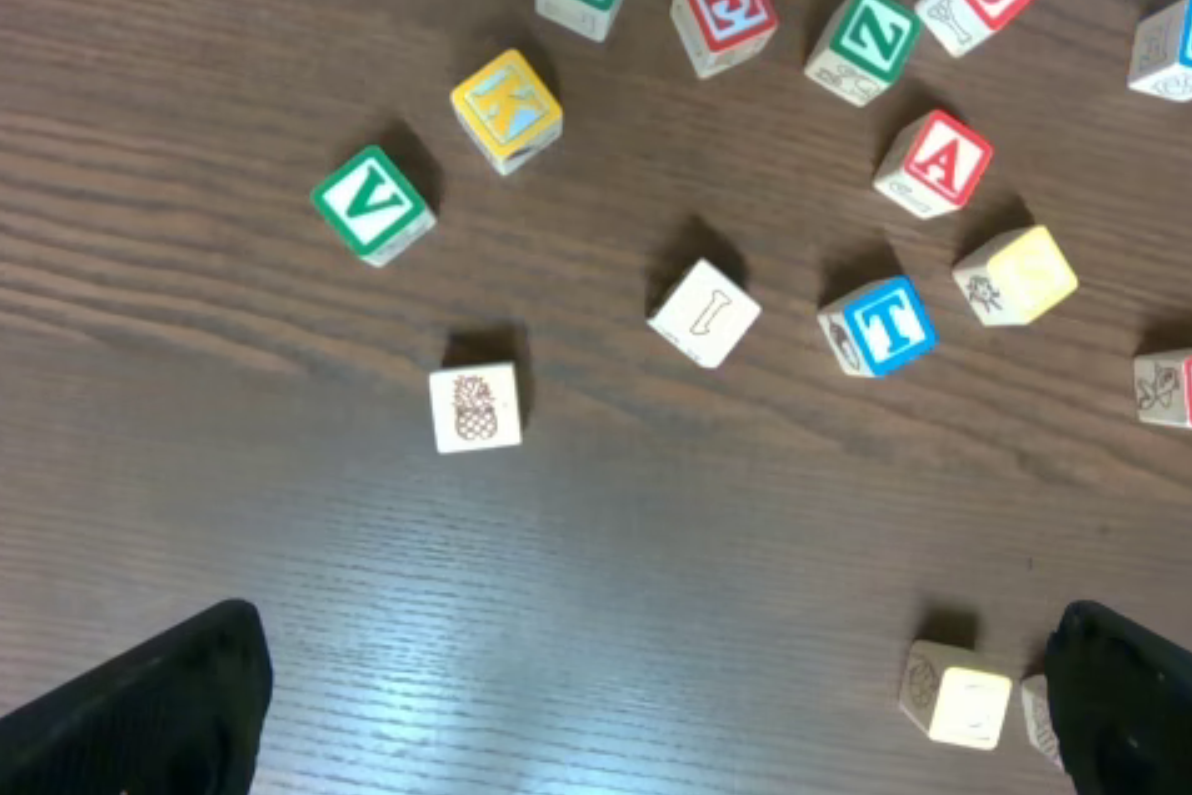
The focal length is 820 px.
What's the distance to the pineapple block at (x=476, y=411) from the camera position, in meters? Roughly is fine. 0.29 m
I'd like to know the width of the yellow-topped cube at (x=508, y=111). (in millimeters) 32 mm
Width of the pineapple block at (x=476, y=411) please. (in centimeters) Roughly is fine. 3 cm
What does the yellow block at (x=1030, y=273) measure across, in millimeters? 28 mm
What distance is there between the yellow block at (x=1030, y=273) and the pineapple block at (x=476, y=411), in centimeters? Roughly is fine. 22 cm
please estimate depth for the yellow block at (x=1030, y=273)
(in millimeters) 322 mm
